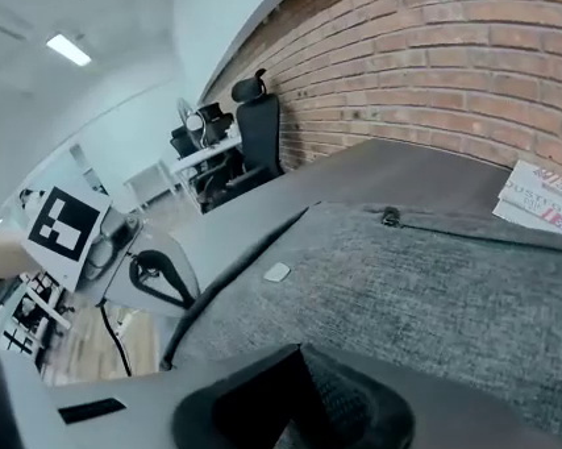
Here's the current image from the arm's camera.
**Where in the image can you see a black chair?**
(x=258, y=119)

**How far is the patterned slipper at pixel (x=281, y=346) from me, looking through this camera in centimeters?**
not in frame

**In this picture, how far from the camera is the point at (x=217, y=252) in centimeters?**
37.7

